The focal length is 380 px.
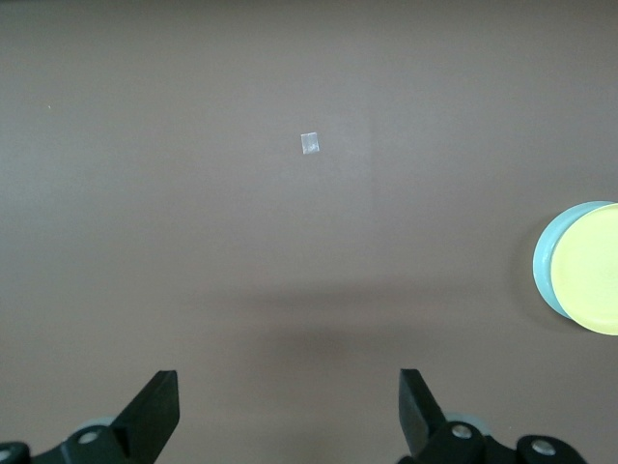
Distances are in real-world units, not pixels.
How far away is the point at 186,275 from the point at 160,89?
293 mm

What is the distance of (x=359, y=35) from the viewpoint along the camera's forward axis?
541mm

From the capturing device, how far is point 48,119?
594 mm

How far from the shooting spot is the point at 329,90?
55.2 centimetres

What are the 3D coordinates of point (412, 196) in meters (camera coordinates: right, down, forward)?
(0.150, -0.059, 0.557)

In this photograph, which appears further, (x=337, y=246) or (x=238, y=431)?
(x=238, y=431)

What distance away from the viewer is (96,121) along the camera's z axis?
0.587 meters

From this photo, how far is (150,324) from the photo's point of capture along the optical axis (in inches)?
24.10

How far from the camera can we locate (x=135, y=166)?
58.9 cm

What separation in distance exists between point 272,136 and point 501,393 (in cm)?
52.8

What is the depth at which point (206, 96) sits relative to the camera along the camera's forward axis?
56.9 cm

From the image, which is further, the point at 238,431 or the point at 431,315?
the point at 238,431

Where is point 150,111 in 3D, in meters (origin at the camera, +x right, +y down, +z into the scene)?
(-0.252, -0.194, 0.578)

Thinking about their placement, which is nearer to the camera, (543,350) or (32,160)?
(543,350)

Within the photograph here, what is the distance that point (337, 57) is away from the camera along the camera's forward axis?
54.7 cm

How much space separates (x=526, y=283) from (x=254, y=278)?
0.413m

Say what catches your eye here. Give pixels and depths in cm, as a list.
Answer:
- yellow plate (594, 276): 51.5 cm

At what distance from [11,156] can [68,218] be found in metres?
0.138
